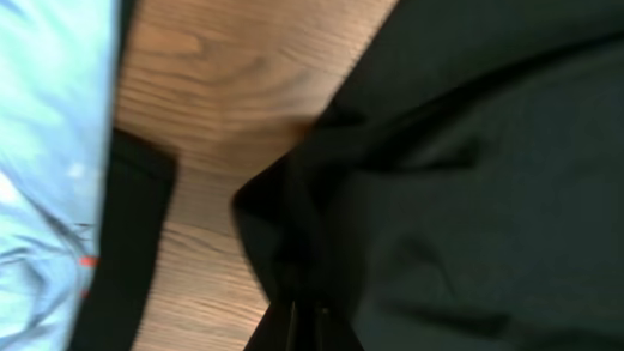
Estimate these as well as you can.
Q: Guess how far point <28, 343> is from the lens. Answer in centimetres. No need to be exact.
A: I'd say 26 cm.
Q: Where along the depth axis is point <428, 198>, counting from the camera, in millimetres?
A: It's about 266 mm away.
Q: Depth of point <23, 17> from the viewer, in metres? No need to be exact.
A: Depth: 0.22 m.
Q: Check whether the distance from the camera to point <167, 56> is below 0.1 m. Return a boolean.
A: false
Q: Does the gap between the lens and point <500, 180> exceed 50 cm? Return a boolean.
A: false
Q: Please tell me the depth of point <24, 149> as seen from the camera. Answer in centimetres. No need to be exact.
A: About 23 cm.
